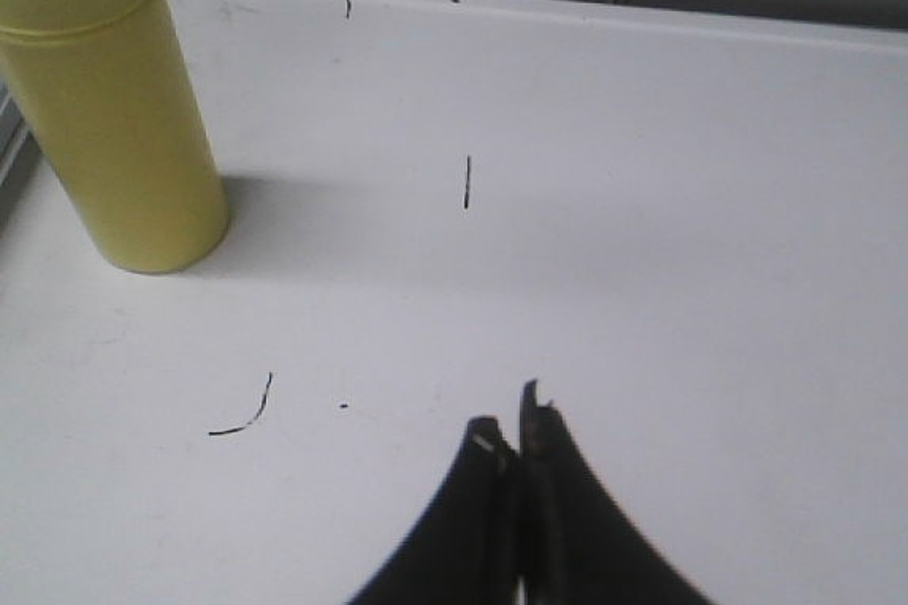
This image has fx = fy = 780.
Relative to where the hand is now, is the bottle at (x=92, y=70) left or right?
Options: left | right
-> left
quick one: wrist camera frame, up or down for the fingers to point at the bottle at (x=92, y=70)
Options: down | up
-> up
If the gripper moves 30cm in the direction it points, is it still short of the bottle at (x=92, y=70), or not?
Options: No | Yes
-> No
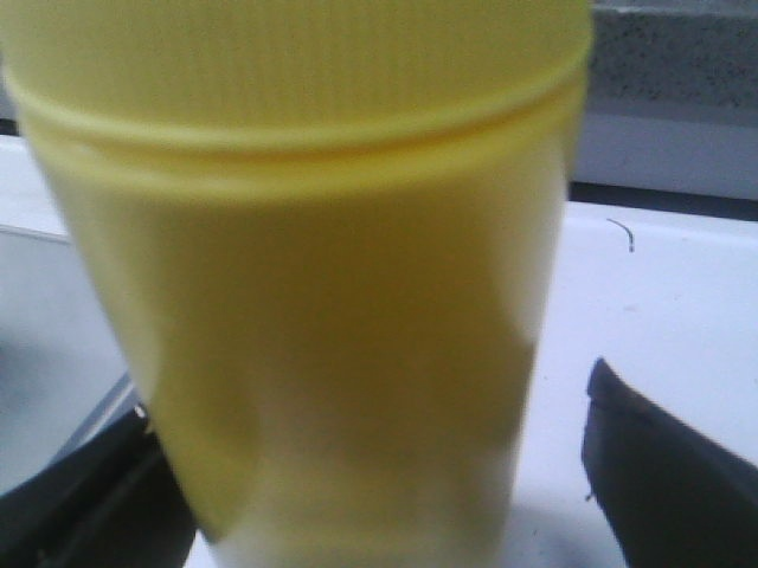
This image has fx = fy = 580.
Relative to where the hand is now, is the bottle at (x=309, y=192) left or right?
Options: left | right
-> left
quick one: wrist camera frame, up or down for the fingers to point at the bottle at (x=309, y=192)
Options: down | up
-> up
